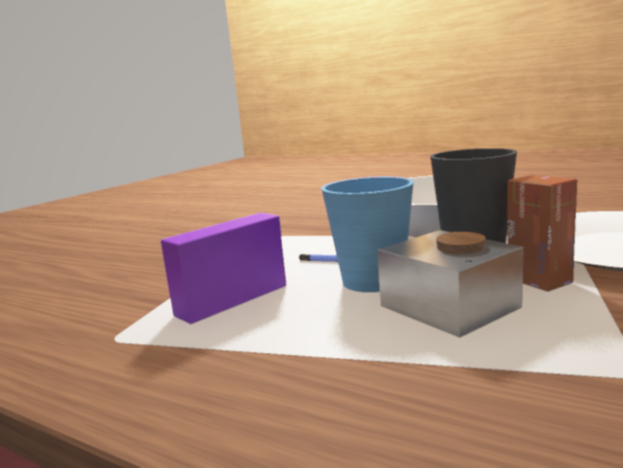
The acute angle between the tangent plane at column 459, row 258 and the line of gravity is 89°.
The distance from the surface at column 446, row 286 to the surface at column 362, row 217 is 9.0 cm.
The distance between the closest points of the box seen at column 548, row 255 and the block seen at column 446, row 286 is 3.5 cm.
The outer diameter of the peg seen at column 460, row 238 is 3.3 cm.
